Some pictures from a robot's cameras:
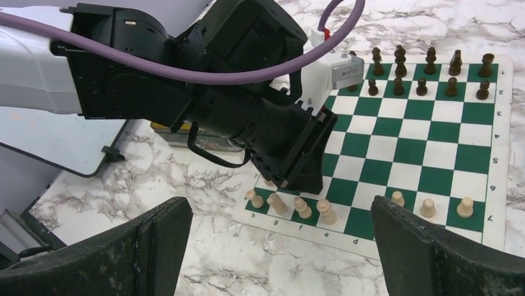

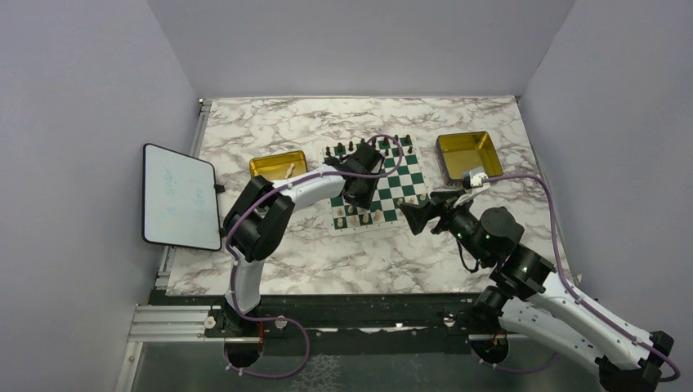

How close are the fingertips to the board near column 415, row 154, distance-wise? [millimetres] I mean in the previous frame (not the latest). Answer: Roughly 313 mm.
